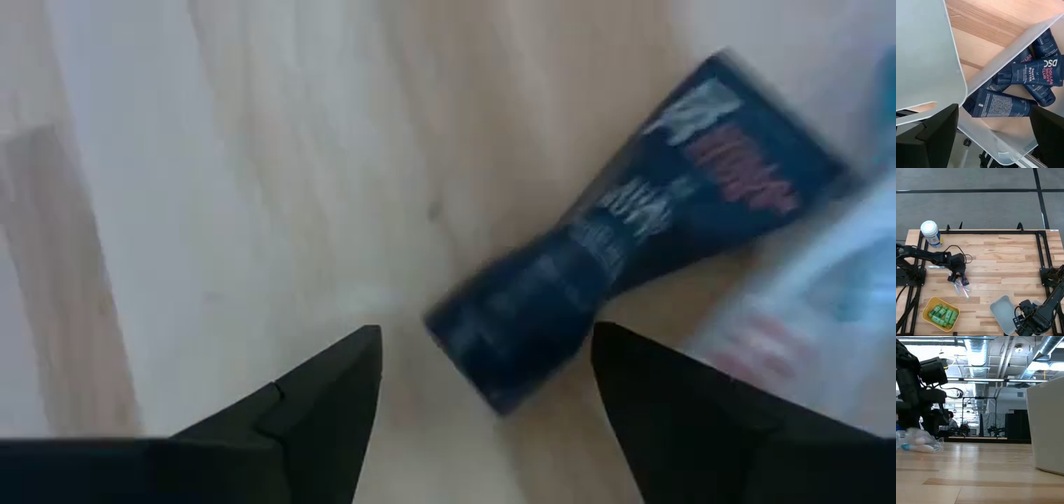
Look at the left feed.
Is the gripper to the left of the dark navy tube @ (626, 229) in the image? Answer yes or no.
yes
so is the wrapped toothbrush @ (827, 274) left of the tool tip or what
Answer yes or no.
no
